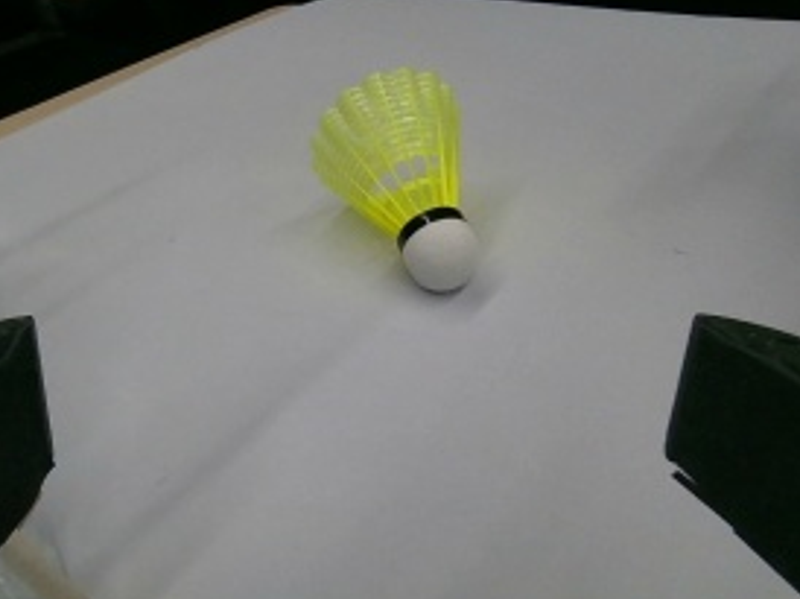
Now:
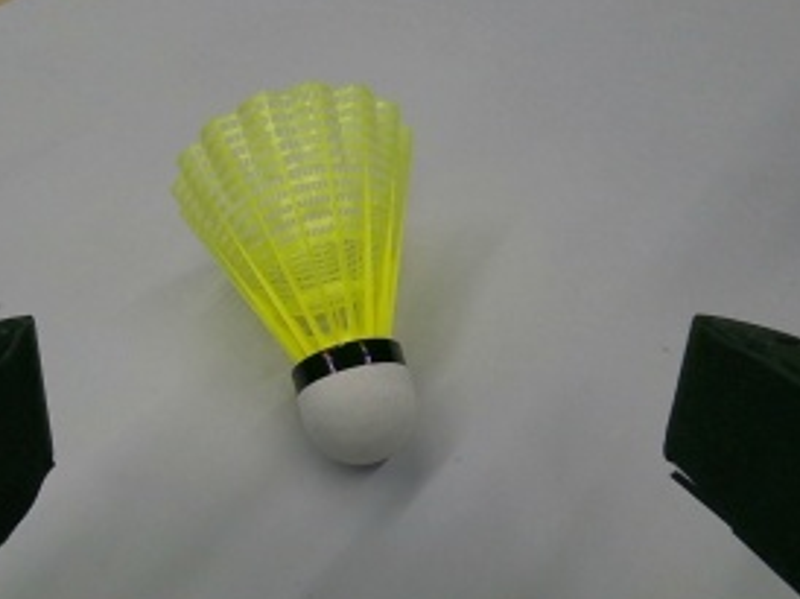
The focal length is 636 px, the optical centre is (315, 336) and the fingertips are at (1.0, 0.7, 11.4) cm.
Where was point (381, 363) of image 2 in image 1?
[454, 221]
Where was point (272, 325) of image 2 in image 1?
[383, 210]
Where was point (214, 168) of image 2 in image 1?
[345, 119]
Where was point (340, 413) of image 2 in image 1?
[432, 248]
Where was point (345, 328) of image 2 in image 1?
[431, 200]
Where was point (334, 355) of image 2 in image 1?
[427, 214]
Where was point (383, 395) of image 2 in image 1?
[458, 237]
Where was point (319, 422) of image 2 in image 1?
[419, 256]
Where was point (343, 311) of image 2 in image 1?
[428, 191]
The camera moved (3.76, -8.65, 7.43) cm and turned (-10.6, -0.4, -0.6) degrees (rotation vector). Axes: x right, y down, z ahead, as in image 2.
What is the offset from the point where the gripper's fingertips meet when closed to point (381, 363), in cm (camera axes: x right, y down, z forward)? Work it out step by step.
In image 1: (454, 221)
Lens distortion: small
Without the rotation = (454, 221) rotated by (10.6, 0.4, 0.6) degrees = (468, 95)
Disparity in y = 95 - 363 = -268 px
Pixels from centre = 95 - 336 = -241 px
Depth = (focal length · move down - pixels from centre · move ahead) / disparity = (636 · (-8.65) - (-241) · 7.43) / (-268) = (-5501.4 - (-1790.63)) / (-268) = -3710.77 / (-268) = 13.8 cm
Right of the camera = (x - centre x) · depth / focal length = (381 - 315) · 13.8 / 636 = 1.4 cm
Down from the camera = (y - centre y) · depth / focal length = (363 - 336) · 13.8 / 636 = 0.6 cm
Offset = (right, down, depth) - fingertips = (1.4, 0.6, 13.8) - (1.0, 0.7, 11.4) = (0.4, -0.1, 2.4) cm
Between the fingers? no
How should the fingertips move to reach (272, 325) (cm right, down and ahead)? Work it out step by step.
In image 1: (383, 210)
Lens distortion: small
Without the rotation = (383, 210) rotated by (10.6, 0.4, 0.6) degrees = (394, 82)
Disparity in y = 82 - 325 = -243 px
Pixels from centre = 82 - 336 = -254 px
Depth = (focal length · move down - pixels from centre · move ahead) / disparity = (636 · (-8.65) - (-254) · 7.43) / (-243) = (-5501.4 - (-1887.22)) / (-243) = -3614.18 / (-243) = 14.9 cm
Right of the camera = (x - centre x) · depth / focal length = (272 - 315) · 14.9 / 636 = -1.0 cm
Down from the camera = (y - centre y) · depth / focal length = (325 - 336) · 14.9 / 636 = -0.3 cm
Offset = (right, down, depth) - fingertips = (-1.0, -0.3, 14.9) - (1.0, 0.7, 11.4) = (-2.0, -1.0, 3.5) cm
Between the fingers? no
